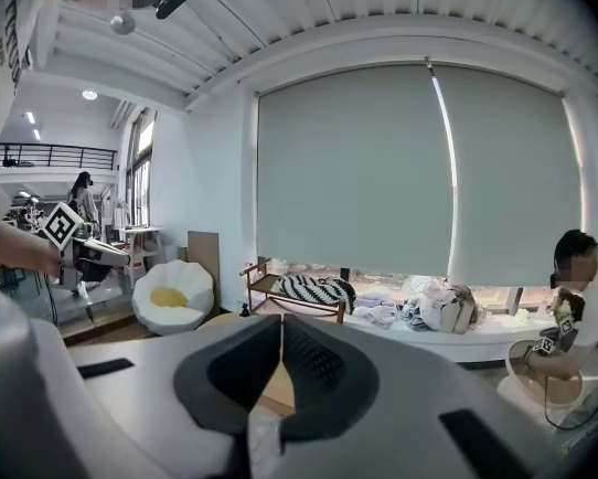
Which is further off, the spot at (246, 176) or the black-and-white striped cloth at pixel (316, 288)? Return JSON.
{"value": "spot at (246, 176)"}
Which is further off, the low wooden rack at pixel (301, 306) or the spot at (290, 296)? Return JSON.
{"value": "low wooden rack at pixel (301, 306)"}
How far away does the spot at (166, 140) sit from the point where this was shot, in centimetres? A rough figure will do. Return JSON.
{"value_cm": 199}
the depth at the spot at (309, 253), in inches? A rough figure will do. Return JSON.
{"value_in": 59}
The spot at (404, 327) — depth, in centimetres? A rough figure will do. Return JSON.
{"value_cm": 109}
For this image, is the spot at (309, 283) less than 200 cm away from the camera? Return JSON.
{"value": true}
